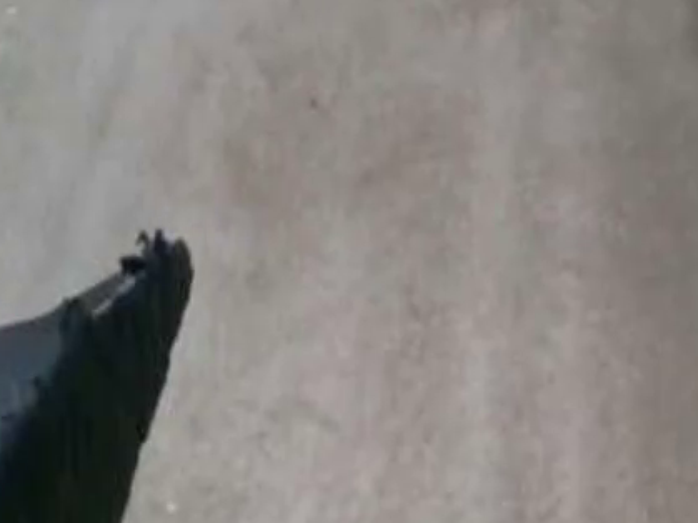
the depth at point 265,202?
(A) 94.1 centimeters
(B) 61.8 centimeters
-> B
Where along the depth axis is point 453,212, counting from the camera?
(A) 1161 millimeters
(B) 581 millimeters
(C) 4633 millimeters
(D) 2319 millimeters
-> B
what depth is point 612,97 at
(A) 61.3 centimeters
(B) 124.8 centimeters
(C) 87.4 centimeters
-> A
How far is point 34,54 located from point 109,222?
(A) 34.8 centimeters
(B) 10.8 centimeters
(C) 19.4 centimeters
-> C
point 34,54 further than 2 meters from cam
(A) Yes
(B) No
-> B
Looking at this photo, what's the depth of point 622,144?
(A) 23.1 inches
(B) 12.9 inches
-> A
